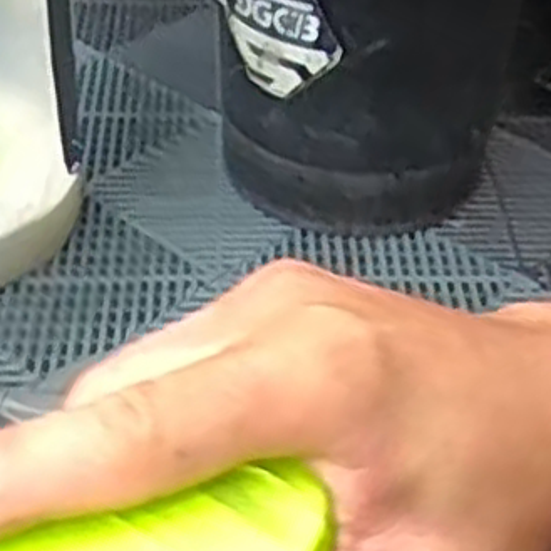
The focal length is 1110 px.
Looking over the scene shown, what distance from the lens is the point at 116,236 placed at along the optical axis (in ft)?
3.366

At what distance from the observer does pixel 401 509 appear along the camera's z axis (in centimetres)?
21.8

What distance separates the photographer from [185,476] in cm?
20.0

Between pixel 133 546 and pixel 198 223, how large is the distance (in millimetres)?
833

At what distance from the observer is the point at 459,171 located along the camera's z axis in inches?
40.33

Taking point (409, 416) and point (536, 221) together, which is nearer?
point (409, 416)

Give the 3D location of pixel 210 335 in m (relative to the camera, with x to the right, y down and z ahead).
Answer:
(-0.014, 0.013, 0.230)

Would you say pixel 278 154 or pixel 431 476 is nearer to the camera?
pixel 431 476

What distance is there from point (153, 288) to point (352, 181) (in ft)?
0.657

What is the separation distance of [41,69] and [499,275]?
1.417ft

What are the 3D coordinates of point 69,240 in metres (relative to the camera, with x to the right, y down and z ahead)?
(-0.190, -0.032, 1.016)

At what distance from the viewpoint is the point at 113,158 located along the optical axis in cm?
110.9

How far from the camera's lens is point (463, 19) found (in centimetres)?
96.8

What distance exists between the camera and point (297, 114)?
95.7 centimetres

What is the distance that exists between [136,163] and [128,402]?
919 millimetres

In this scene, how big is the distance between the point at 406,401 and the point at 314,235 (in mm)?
810

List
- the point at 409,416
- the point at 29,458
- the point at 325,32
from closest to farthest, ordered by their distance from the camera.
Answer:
the point at 29,458
the point at 409,416
the point at 325,32

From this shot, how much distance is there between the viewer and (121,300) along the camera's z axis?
38.21 inches

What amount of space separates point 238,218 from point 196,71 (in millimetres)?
254

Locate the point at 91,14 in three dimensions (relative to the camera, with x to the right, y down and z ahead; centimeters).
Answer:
(-22.0, -31.1, 132.7)

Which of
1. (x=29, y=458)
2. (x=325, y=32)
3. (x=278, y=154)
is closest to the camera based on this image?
(x=29, y=458)

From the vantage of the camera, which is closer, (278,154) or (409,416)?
(409,416)

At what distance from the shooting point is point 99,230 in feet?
3.386
